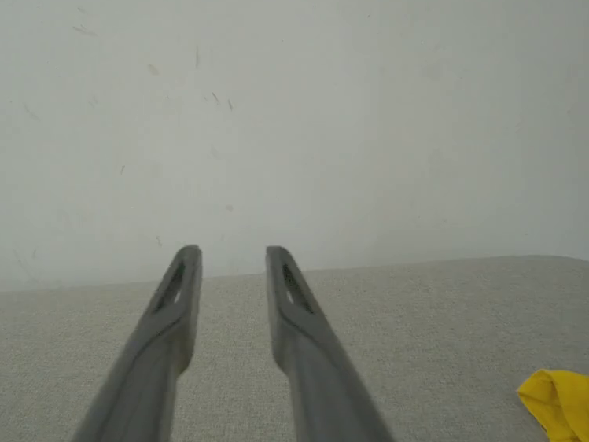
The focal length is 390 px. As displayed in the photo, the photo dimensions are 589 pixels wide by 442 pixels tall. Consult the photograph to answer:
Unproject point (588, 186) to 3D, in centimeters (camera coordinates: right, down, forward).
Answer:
(39.7, -4.8, 57.7)

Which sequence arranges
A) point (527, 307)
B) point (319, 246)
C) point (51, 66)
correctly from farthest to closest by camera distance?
1. point (319, 246)
2. point (51, 66)
3. point (527, 307)

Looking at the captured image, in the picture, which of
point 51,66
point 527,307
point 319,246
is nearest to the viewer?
point 527,307

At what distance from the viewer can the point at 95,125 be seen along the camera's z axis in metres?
0.520

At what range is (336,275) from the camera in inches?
17.90

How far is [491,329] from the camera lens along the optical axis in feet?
1.157

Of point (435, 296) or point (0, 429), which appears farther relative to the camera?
point (435, 296)

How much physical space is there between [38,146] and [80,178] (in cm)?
7.8

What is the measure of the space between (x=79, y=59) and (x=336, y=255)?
47.1 cm

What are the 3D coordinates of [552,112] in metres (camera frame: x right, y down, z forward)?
(0.324, -0.139, 0.529)

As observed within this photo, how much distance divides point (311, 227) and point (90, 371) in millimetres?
374

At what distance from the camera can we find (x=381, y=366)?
31.4 centimetres

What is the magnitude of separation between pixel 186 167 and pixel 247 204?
106mm

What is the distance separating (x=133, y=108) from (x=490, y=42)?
46.2 centimetres

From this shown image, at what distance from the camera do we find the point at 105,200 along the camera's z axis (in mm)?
575

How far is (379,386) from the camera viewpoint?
29.4 cm

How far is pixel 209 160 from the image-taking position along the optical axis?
550mm

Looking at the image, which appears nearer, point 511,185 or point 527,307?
point 527,307

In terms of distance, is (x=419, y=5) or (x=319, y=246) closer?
(x=419, y=5)

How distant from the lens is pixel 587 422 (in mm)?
241

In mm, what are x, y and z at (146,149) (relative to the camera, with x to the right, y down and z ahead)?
(-216, -104, 539)

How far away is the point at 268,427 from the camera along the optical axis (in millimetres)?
261

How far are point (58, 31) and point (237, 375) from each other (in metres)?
0.482
